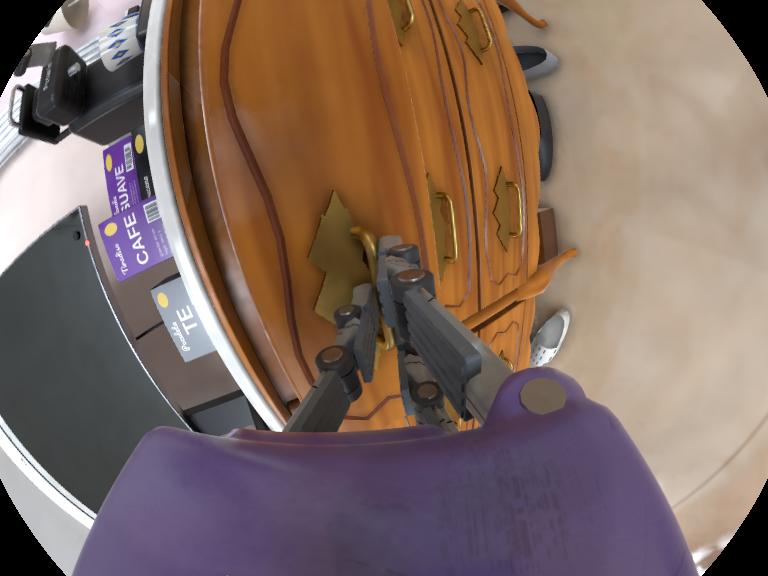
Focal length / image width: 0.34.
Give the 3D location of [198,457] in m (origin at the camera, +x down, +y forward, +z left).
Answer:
(0.026, 0.027, 0.029)

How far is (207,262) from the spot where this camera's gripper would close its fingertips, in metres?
0.153

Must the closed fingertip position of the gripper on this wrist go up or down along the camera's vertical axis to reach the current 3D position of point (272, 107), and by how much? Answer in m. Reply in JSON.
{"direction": "up", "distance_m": 0.114}

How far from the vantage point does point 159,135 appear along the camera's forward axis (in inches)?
4.60

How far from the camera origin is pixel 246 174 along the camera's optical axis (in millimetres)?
118

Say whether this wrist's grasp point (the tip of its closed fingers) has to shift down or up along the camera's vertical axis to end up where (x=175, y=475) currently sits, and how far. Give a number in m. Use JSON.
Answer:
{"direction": "down", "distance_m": 0.016}

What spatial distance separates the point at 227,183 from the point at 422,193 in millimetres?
128

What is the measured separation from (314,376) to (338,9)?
0.870ft

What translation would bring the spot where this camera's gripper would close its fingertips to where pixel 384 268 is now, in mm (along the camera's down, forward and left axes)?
(-20, -49, -1)

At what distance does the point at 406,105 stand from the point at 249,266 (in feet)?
0.485

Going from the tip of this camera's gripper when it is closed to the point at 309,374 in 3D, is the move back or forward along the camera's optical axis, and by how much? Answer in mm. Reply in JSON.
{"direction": "forward", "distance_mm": 23}

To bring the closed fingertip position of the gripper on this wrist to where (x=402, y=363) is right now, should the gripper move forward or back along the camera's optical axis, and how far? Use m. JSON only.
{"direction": "back", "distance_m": 0.020}

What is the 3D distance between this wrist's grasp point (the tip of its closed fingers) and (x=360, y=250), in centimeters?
4.1

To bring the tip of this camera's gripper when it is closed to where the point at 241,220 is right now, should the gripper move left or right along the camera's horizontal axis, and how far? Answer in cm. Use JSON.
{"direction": "left", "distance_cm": 7.8}

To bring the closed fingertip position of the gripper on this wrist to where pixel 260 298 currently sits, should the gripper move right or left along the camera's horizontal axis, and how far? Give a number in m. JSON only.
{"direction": "left", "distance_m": 0.073}

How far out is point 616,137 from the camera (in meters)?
0.350

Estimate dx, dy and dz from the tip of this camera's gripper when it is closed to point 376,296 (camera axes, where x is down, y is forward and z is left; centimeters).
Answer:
(-0.7, 0.5, 0.4)

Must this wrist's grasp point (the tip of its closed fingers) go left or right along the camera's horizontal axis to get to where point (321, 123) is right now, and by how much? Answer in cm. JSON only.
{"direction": "left", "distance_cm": 3.6}

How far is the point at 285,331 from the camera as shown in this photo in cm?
15.5

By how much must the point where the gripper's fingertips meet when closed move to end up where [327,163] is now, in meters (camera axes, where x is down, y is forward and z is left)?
(-0.086, -0.009, 0.033)
